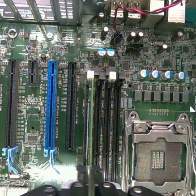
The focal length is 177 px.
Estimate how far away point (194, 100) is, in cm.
19.4
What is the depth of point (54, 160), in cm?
17.7
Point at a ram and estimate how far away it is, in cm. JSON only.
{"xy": [91, 130], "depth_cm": 18.6}
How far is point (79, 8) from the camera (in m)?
0.16
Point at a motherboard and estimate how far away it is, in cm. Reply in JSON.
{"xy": [33, 108], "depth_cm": 18.7}
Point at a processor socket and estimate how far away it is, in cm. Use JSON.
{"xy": [159, 157], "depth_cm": 18.8}
